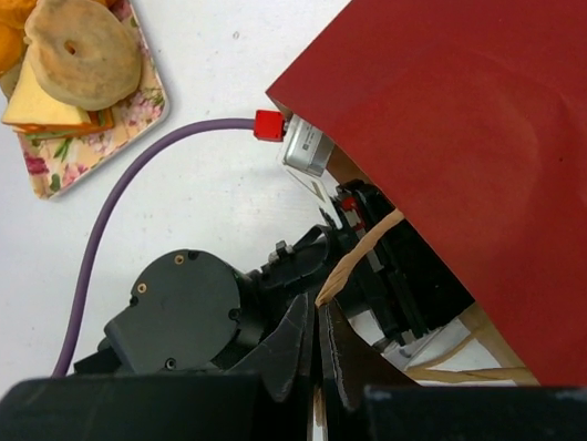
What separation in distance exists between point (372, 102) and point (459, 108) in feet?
0.105

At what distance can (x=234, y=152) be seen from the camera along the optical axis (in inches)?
17.33

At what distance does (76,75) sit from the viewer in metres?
0.431

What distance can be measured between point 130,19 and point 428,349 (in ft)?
1.553

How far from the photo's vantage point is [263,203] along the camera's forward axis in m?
0.422

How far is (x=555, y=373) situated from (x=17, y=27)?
0.545 meters

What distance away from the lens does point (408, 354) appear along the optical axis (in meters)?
0.341

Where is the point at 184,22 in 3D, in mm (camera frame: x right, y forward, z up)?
(-117, 480, 213)

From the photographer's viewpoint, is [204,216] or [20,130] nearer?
[204,216]

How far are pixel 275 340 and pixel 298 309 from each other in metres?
0.026

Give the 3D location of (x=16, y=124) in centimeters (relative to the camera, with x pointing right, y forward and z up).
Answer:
(-30.3, 49.4, 10.5)

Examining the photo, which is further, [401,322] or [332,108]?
[401,322]

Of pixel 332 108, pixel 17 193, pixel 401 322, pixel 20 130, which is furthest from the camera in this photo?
pixel 17 193

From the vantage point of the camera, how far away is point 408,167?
0.150m

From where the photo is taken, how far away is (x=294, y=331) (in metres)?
0.106

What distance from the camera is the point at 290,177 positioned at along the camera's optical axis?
413mm

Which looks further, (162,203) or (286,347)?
(162,203)

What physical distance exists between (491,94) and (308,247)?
0.133 meters

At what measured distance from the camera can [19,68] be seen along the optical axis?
1.668ft

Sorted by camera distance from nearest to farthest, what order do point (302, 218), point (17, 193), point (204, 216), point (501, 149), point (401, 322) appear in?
point (501, 149) → point (401, 322) → point (302, 218) → point (204, 216) → point (17, 193)

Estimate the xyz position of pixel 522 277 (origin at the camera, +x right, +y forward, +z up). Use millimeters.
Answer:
(75, 138, -19)

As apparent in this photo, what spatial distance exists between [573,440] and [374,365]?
0.189 ft

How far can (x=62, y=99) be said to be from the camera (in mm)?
432
